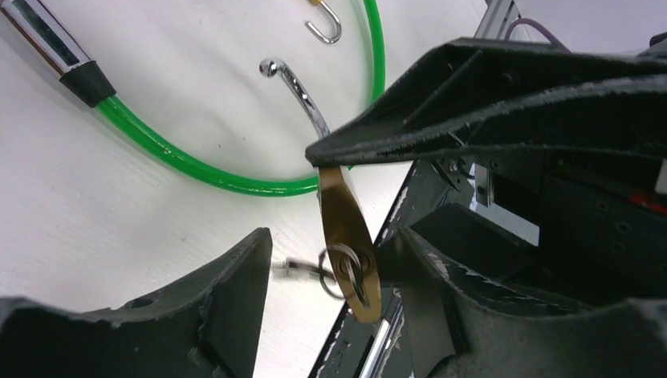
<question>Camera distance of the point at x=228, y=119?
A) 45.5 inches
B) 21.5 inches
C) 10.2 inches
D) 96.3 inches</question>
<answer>C) 10.2 inches</answer>
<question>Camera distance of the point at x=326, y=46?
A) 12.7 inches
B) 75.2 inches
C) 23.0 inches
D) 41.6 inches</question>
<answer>A) 12.7 inches</answer>
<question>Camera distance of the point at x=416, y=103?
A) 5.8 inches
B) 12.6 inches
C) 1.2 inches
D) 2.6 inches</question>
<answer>A) 5.8 inches</answer>
